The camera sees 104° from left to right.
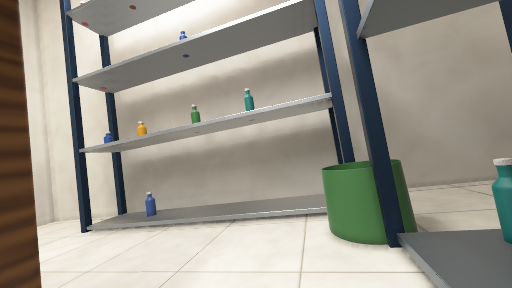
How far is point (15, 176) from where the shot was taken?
32.0 cm

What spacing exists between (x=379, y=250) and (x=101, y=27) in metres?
2.952

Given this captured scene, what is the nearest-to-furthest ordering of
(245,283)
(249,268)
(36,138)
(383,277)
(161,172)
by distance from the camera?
(383,277) → (245,283) → (249,268) → (161,172) → (36,138)

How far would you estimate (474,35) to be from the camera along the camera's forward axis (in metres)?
1.459

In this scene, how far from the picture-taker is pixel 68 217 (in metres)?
2.549

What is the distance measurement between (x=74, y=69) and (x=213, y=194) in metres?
1.740

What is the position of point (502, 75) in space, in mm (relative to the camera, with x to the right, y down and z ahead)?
(1716, -477, 1410)

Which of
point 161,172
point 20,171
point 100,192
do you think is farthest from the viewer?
point 100,192

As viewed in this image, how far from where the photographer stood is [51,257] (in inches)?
49.11

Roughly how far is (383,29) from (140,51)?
2.442 metres

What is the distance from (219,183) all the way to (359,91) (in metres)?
1.535

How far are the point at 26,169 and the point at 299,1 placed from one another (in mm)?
1504

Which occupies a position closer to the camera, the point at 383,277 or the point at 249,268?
the point at 383,277

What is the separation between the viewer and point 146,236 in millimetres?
1371

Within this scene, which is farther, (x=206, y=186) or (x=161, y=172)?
(x=161, y=172)

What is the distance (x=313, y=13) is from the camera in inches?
56.26

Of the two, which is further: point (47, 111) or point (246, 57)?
point (47, 111)

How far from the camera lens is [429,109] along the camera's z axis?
1523mm

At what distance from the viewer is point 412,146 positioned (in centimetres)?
154.8

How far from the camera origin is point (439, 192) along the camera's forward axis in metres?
1.324

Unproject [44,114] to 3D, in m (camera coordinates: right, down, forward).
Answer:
(-2.821, -0.393, 2.702)

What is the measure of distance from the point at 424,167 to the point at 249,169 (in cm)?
138.3

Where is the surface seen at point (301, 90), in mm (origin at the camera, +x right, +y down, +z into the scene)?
(402, -472, 1789)
